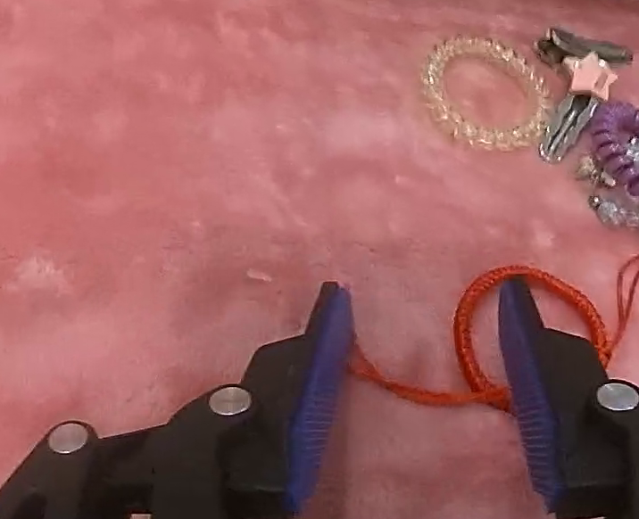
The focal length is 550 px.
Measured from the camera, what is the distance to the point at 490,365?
134 millimetres

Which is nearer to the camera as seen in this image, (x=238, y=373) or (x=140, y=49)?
(x=238, y=373)

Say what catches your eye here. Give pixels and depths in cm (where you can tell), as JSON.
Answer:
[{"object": "clear bead bracelet", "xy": [484, 96]}, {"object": "pink blanket", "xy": [69, 103], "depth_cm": 15.1}, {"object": "red cord bracelet", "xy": [463, 335]}]

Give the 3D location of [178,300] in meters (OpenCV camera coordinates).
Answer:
(-0.034, 0.011, 0.130)

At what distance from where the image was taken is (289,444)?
0.079 metres

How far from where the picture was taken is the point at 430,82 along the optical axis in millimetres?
181

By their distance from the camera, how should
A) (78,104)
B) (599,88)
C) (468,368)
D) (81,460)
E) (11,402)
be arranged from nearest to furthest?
(81,460)
(11,402)
(468,368)
(78,104)
(599,88)

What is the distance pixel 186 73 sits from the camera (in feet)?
0.540

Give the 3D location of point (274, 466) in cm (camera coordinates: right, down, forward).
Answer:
(-0.7, 3.0, 7.6)

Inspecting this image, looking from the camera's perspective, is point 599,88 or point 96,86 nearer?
point 96,86

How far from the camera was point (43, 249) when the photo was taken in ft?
0.424

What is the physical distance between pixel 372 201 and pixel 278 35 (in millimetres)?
73

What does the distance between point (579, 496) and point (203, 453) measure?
5.2 cm

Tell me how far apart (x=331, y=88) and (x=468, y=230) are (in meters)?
0.064

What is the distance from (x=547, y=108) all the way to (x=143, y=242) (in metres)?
0.147

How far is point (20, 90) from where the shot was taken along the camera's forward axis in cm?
15.0

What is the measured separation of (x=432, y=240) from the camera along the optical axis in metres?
0.150

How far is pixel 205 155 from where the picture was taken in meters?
0.152
